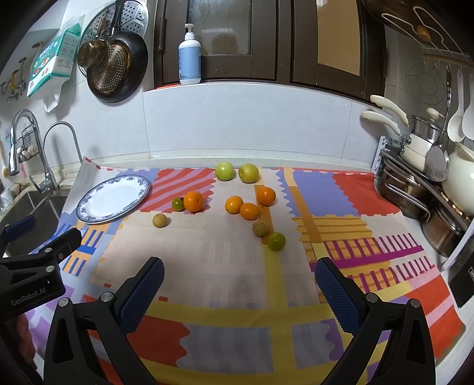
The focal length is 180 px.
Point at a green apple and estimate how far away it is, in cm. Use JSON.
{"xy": [249, 174], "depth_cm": 43.4}
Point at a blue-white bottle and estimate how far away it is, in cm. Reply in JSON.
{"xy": [188, 73], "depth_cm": 36.9}
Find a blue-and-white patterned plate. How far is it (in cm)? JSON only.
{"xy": [112, 198], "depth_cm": 38.8}
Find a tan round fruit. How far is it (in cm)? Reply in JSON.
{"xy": [260, 227], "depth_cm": 29.8}
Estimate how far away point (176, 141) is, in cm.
47.5
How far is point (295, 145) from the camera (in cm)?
47.8
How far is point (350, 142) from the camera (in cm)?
45.9
